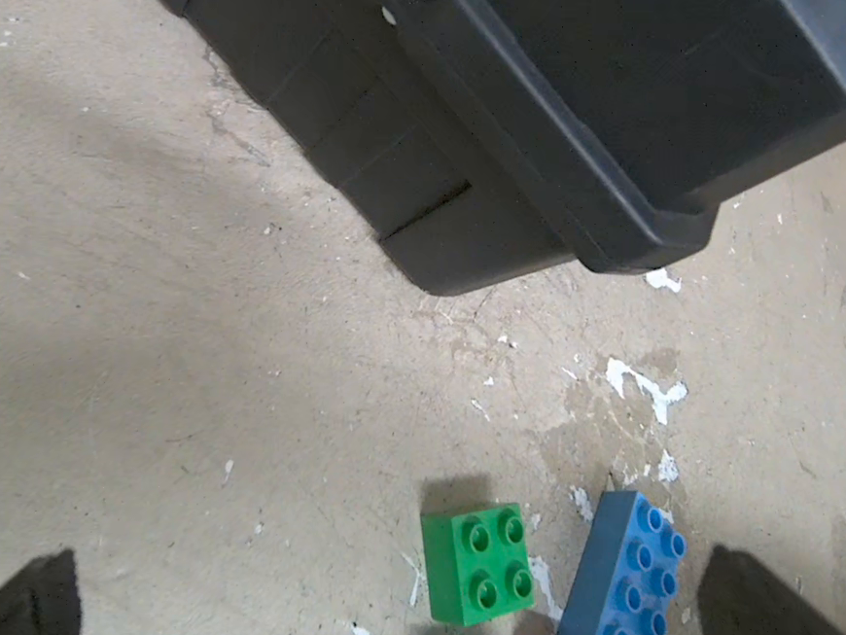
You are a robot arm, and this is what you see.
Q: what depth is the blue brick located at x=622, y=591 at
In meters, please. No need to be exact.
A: 0.25 m
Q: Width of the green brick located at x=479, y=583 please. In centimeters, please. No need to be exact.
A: 4 cm
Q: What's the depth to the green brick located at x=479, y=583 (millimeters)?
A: 216 mm
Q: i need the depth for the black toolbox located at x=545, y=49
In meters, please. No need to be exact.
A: 0.16 m
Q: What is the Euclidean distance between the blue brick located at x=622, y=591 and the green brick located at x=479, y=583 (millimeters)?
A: 70 mm
